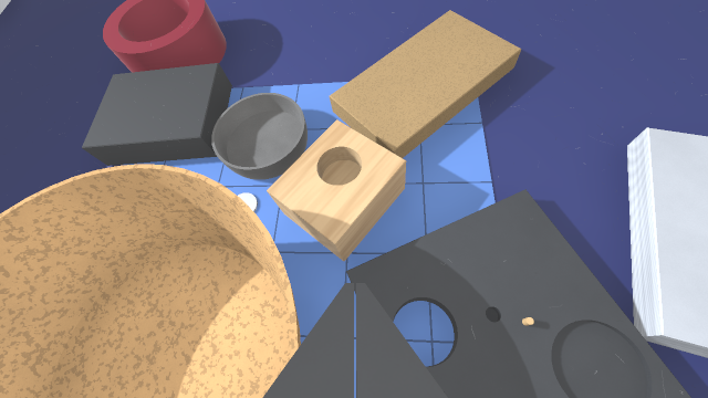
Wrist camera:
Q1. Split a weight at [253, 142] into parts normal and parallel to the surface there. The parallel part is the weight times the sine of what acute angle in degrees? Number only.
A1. 0

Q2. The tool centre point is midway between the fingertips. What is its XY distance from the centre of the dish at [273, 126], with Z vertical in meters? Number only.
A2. 0.187

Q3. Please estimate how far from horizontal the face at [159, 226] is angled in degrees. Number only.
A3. 76

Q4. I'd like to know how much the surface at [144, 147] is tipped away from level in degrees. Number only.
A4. 88

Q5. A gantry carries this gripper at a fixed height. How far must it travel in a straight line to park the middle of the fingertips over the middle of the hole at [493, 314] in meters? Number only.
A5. 0.075

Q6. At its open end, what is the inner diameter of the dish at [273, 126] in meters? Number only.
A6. 0.079

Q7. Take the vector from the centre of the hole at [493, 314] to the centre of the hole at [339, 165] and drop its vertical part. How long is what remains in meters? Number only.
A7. 0.139

